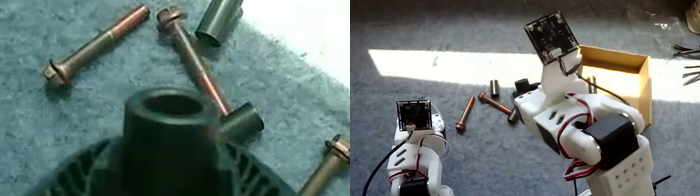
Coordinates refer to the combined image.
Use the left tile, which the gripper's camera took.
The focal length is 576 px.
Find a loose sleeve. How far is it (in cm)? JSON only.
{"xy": [218, 14], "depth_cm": 34.6}
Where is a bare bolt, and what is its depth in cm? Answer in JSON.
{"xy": [94, 46], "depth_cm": 34.9}
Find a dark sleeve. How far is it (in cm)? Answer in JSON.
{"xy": [160, 186], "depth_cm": 11.2}
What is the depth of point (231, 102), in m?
0.343
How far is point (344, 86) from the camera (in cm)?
34.4
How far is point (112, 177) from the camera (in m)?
0.115
